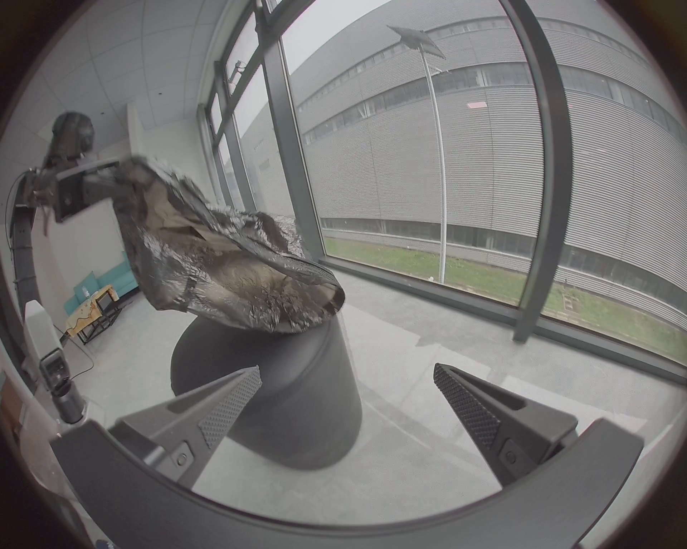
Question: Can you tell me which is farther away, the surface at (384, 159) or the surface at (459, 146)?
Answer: the surface at (384, 159)

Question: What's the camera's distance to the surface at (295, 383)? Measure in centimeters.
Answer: about 19.5 cm

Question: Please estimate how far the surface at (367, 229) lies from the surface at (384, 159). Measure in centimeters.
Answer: about 44.5 cm

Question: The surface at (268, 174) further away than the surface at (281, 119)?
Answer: yes

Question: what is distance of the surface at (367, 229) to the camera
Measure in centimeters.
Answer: about 116.6 cm

